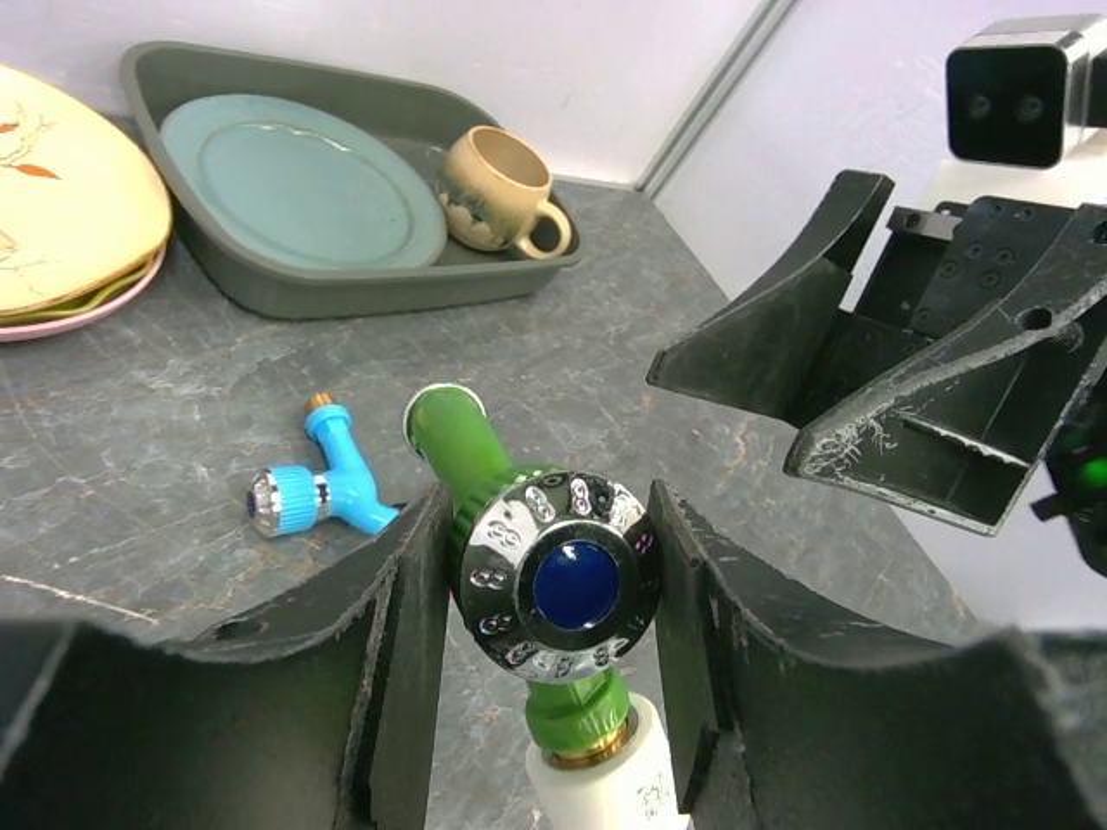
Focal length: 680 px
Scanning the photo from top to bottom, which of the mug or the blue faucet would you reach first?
the mug
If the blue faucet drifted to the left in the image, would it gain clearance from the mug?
yes
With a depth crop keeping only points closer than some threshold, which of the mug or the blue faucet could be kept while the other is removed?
the blue faucet
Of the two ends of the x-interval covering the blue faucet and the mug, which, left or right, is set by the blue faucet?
left
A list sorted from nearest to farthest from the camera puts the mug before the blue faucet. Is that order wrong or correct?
wrong
